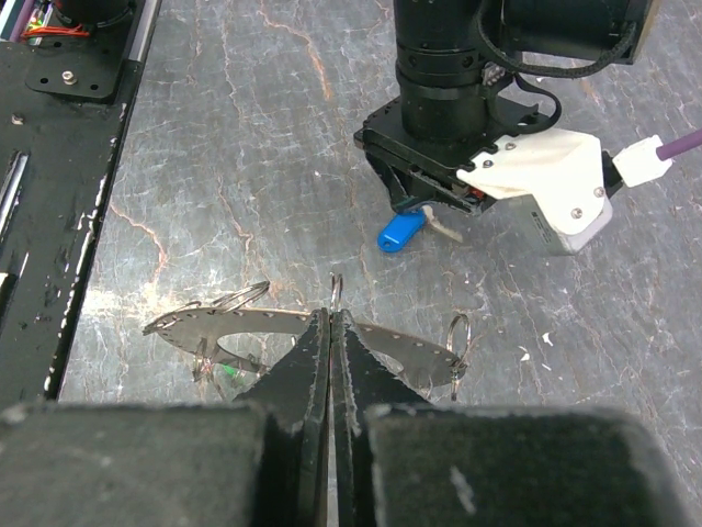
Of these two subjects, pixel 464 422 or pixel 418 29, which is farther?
pixel 418 29

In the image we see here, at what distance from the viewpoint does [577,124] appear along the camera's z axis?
46.5cm

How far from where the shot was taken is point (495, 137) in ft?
0.888

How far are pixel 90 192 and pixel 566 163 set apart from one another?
0.333m

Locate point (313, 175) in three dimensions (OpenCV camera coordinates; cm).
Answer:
(-3.2, -7.4, 39.8)

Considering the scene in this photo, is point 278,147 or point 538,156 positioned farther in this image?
point 278,147

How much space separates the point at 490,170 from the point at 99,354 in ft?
0.918

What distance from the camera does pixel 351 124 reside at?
0.423 meters

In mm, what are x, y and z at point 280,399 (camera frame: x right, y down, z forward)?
(-12, 23, 80)

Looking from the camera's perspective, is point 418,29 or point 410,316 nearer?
point 418,29

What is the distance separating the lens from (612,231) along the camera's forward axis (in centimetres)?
42.3

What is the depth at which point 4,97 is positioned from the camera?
0.376 m

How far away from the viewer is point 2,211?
34.2 centimetres

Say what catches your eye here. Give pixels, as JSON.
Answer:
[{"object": "green tag", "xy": [228, 374]}, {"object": "keyring", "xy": [402, 344]}]

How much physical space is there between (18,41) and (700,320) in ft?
2.076

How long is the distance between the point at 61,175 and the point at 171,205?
88 mm

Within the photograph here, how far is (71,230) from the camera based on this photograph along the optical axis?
34.8 cm

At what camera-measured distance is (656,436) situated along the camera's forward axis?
0.360 m
